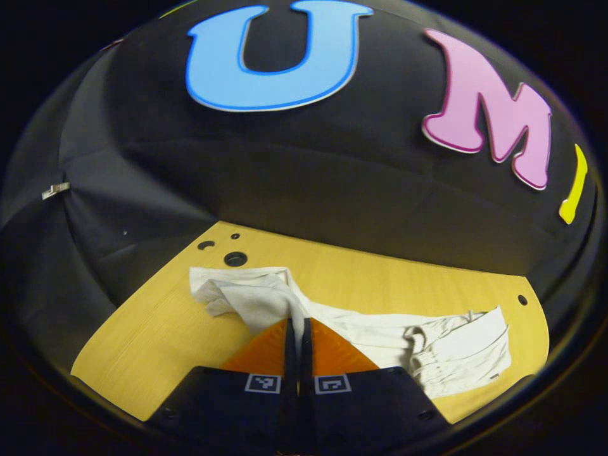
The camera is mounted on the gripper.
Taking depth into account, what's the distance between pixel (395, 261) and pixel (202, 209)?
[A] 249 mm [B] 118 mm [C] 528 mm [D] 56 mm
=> C
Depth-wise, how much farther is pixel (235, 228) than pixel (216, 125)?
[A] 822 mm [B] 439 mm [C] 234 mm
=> C
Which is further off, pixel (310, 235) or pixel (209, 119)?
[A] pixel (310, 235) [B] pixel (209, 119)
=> A
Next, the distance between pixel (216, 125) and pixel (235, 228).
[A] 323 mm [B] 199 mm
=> A
